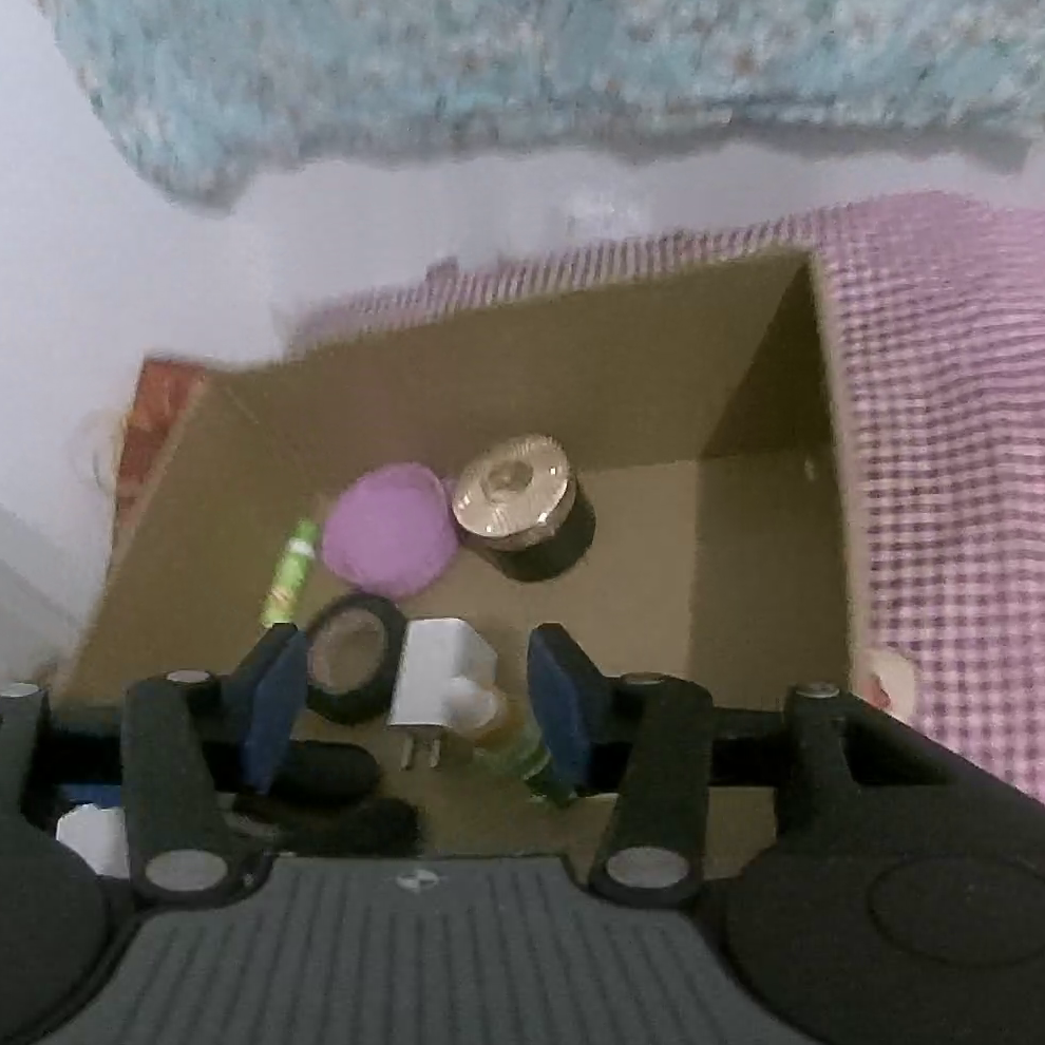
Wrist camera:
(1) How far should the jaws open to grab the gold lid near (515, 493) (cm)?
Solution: It's about 5.6 cm across.
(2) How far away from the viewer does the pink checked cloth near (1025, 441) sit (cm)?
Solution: Depth: 26.2 cm.
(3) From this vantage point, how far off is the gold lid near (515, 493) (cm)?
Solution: Estimated at 34.7 cm.
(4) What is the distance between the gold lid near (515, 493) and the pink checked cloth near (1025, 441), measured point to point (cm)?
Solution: Around 23.3 cm, point to point.
